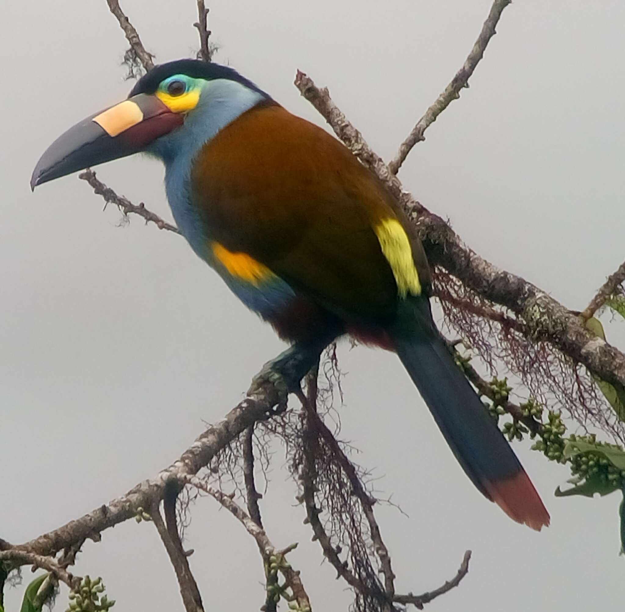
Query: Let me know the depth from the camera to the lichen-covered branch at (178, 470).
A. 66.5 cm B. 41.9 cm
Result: A
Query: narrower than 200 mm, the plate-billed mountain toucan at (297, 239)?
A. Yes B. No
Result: A
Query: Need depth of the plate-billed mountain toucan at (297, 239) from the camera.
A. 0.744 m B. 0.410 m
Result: A
